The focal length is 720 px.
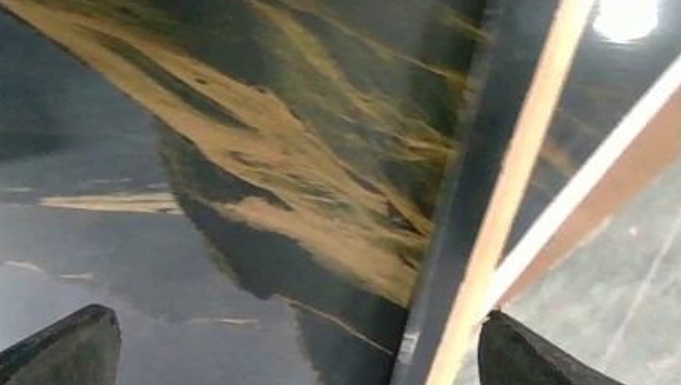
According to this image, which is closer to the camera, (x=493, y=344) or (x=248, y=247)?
(x=493, y=344)

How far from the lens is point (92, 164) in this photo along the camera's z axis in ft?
0.610

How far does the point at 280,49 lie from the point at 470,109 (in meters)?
0.078

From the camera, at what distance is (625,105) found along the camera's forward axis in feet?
0.961

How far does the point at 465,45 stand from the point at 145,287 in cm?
12.7

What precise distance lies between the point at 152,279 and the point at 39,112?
59 mm

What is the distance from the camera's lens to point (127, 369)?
0.704ft

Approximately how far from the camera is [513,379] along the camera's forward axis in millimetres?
119

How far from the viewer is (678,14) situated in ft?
0.950

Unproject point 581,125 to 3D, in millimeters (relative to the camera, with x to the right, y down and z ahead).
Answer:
(94, -26, 284)

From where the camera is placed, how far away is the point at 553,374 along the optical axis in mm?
104

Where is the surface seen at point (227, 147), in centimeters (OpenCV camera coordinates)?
(-3.2, -1.3, 20.6)

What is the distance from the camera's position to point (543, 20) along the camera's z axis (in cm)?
24.3

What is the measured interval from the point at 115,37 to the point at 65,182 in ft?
0.128

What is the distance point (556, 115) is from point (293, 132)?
0.112 meters

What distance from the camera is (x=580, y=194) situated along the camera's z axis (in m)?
0.300

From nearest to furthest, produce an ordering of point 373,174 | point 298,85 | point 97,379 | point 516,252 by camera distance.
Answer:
point 97,379 → point 298,85 → point 373,174 → point 516,252

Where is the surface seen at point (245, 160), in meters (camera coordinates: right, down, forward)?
(-0.028, -0.009, 0.211)

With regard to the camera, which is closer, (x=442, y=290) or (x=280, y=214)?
(x=280, y=214)

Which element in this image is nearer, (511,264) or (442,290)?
(442,290)

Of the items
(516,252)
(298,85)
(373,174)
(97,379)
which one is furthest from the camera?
(516,252)

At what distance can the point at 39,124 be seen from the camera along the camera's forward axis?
0.175m

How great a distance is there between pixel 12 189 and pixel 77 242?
0.023 metres
